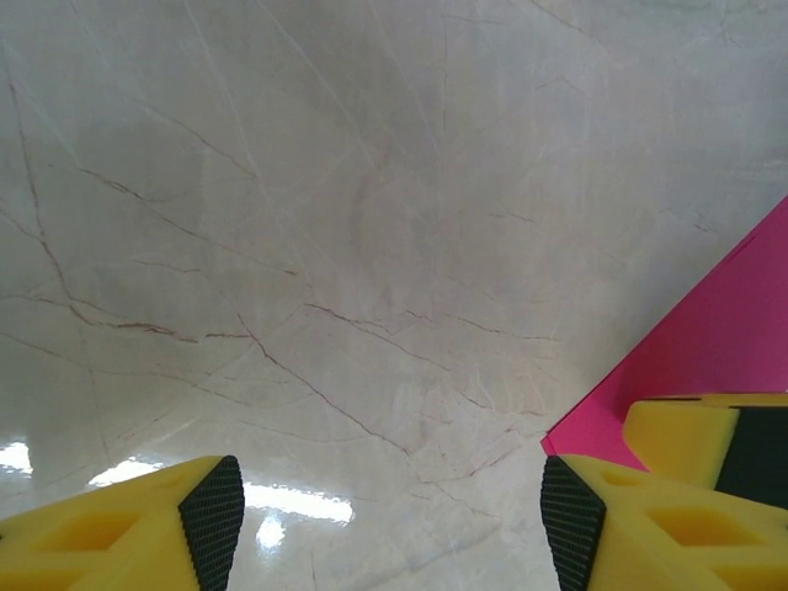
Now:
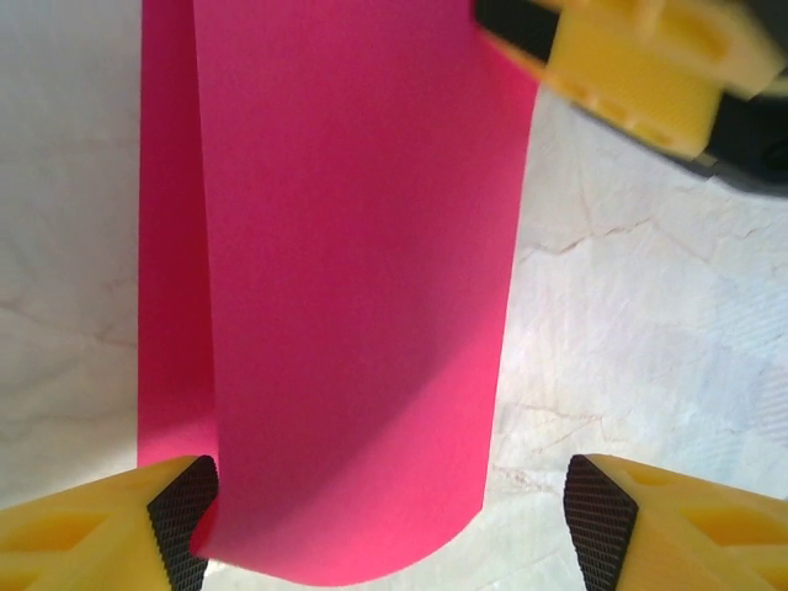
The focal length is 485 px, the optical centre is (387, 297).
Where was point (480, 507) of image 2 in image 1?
out of view
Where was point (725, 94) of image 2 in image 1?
out of view
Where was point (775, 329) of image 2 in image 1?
out of view
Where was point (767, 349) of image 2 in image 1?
out of view
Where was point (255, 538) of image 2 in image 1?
out of view
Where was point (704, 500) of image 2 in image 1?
on the gripper
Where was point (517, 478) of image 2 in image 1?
out of view
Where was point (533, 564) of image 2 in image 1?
out of view
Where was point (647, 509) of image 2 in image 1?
on the gripper
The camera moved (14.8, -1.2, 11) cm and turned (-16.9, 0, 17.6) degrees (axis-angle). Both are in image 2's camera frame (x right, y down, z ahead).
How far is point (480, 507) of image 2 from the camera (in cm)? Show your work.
Match in image 1: out of view, so can't triangulate
Depth: about 17.6 cm
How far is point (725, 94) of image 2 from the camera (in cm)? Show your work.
Match in image 1: out of view, so can't triangulate
Depth: about 9.9 cm
